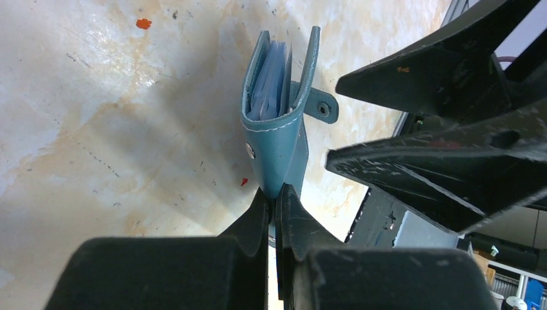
What's the fingertip-to-target distance if the target is the card holder at (277, 138)? Say it as you would aloud.
=> Five centimetres.
